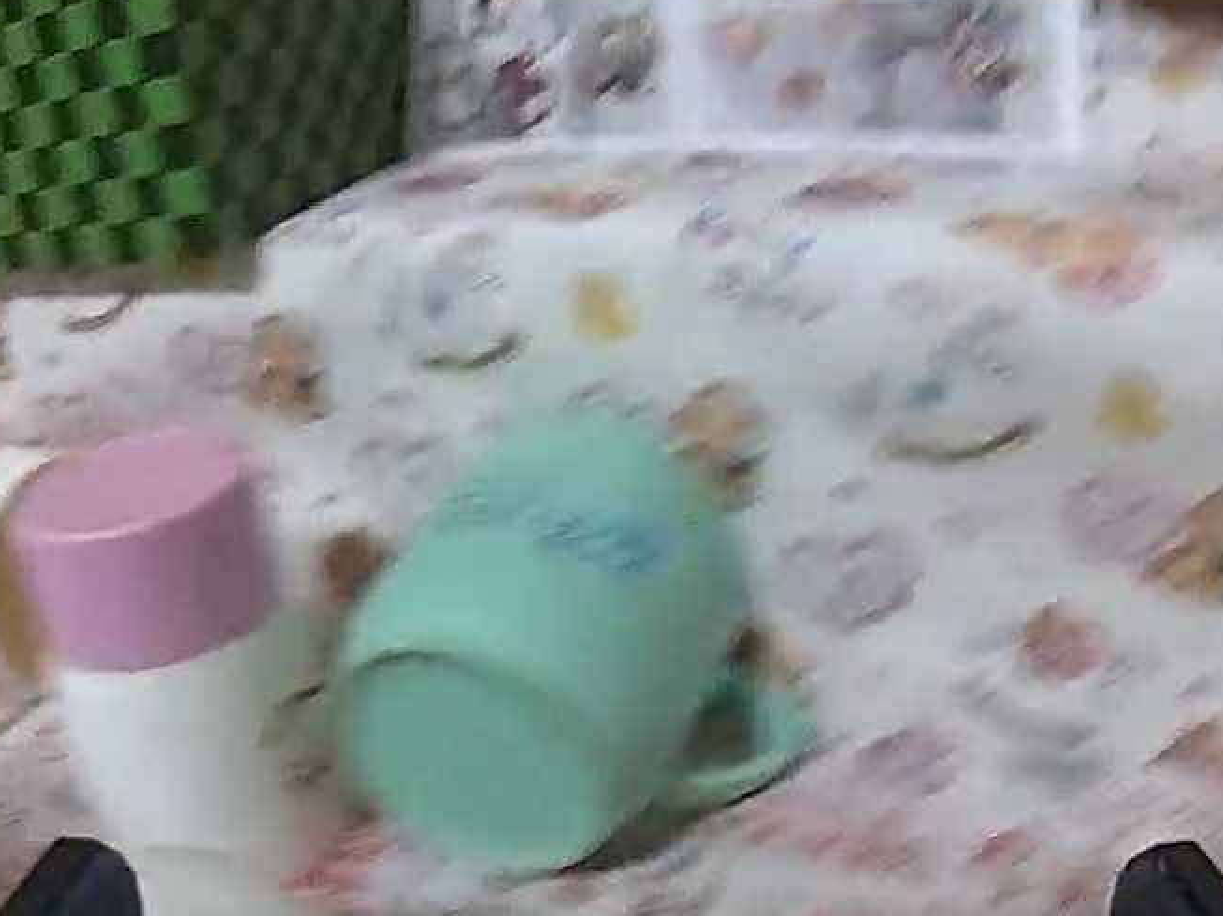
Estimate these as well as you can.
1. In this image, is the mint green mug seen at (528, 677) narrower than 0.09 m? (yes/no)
no
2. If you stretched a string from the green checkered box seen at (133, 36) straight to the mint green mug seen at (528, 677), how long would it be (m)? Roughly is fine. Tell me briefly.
Estimated: 0.20 m.
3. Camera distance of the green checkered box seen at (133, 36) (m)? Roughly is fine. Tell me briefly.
Its depth is about 0.27 m.
